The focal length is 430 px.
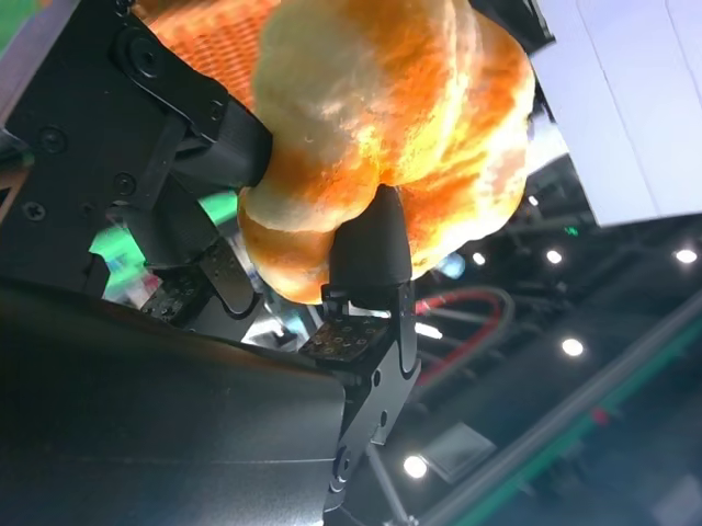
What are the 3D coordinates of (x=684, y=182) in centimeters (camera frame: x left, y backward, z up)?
(-163.4, -209.7, 39.7)

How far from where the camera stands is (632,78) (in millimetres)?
2107

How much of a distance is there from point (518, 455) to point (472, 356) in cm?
144.8

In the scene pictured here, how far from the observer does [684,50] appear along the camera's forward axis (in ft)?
6.200

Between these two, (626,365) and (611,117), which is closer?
(611,117)

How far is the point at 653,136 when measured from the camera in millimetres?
2130

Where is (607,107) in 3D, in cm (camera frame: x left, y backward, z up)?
(-134.5, -226.6, 83.0)

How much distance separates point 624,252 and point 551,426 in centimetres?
241.9

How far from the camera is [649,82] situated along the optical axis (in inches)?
80.70

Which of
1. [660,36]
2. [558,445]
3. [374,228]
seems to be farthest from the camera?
[558,445]

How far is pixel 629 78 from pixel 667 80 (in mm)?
176

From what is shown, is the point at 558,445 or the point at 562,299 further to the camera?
the point at 562,299

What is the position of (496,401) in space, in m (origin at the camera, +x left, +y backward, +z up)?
(-1.154, -3.508, -1.156)

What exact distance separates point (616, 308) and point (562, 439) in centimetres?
149.2

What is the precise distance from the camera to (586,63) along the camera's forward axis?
2262mm

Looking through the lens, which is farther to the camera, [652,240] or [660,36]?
[652,240]

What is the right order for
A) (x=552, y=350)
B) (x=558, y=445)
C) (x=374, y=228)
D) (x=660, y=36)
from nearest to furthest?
(x=374, y=228) < (x=660, y=36) < (x=558, y=445) < (x=552, y=350)

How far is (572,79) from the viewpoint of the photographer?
2360mm

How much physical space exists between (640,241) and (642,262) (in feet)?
1.441

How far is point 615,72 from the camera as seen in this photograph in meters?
2.159

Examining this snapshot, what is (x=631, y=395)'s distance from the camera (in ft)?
9.411

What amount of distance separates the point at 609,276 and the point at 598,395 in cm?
171.8

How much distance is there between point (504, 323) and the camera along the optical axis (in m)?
4.439
